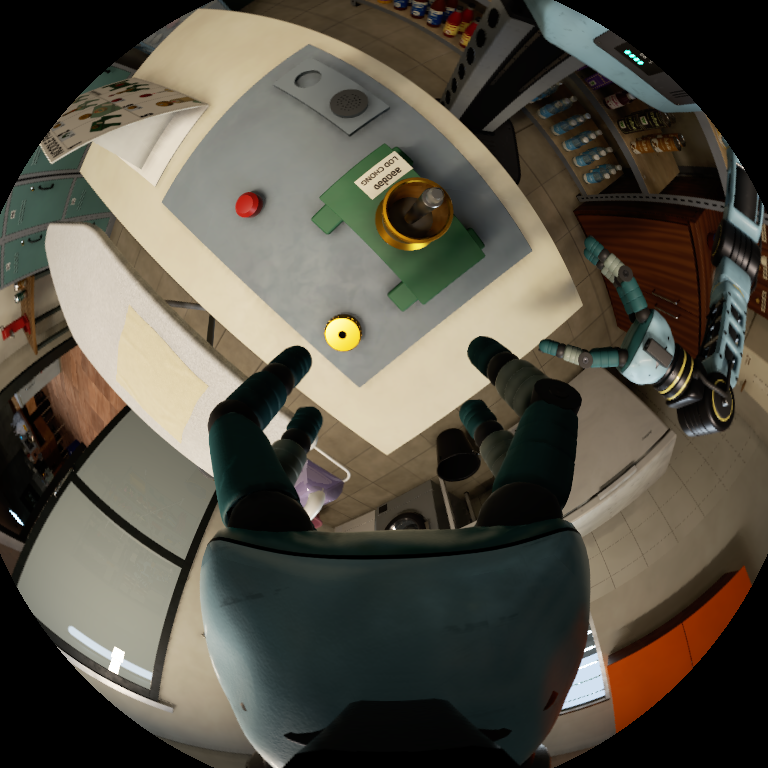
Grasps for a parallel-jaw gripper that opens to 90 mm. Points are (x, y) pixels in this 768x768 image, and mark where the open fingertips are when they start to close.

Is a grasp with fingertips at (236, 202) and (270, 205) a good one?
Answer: Yes

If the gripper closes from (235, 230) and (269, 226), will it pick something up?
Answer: No

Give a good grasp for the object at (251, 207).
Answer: [[246, 224], [258, 188]]

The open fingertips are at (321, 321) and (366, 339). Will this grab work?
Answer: Yes

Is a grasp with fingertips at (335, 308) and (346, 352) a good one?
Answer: Yes

